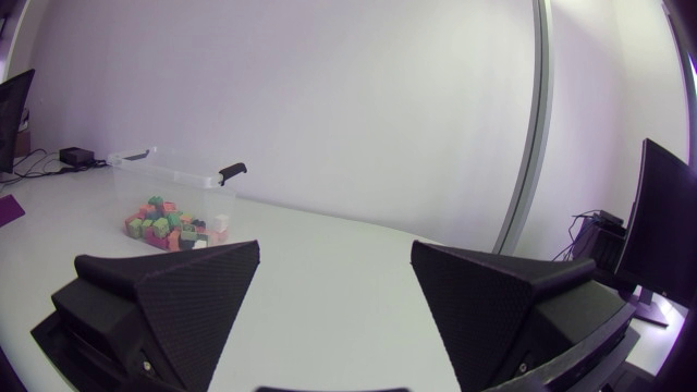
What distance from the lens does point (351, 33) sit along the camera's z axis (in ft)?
2.252

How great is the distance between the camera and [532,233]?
0.845m

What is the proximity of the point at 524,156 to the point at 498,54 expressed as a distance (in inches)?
16.97

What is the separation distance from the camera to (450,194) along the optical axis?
81.0 cm

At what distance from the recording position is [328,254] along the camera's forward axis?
56.3 cm

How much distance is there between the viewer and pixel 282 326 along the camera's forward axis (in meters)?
0.316

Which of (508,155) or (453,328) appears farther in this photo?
(508,155)

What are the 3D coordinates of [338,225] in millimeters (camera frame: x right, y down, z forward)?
(-2, 127, 739)

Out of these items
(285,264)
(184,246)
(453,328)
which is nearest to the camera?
(453,328)

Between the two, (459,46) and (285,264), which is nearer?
(285,264)

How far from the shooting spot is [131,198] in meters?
0.361

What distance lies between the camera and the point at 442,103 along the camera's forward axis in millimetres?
740

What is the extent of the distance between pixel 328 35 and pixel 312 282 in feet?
2.309

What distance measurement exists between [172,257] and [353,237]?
63.8 centimetres

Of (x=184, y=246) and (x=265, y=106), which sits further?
(x=265, y=106)

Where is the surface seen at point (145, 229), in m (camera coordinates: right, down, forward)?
(-0.391, 0.092, 0.384)

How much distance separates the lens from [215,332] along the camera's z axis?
6.1 centimetres

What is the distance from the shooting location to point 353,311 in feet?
1.245

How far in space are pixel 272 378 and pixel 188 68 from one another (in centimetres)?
92.4

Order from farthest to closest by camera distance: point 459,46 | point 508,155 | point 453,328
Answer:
1. point 508,155
2. point 459,46
3. point 453,328

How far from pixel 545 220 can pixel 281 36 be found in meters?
1.306

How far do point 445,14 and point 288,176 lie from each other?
0.799 meters

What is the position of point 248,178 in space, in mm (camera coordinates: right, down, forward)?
(-300, -19, 792)
